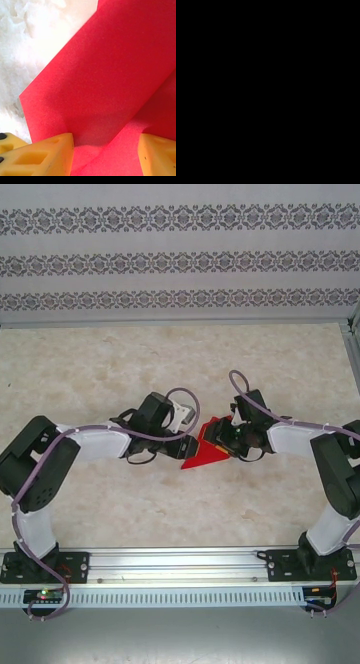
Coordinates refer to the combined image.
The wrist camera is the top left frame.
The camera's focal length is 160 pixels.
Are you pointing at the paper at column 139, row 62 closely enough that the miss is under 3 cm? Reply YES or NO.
NO
